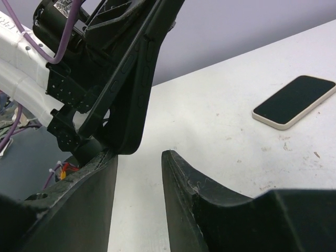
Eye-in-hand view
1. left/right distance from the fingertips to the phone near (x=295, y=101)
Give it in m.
0.28 m right
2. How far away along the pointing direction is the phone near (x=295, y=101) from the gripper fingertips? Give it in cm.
22 cm
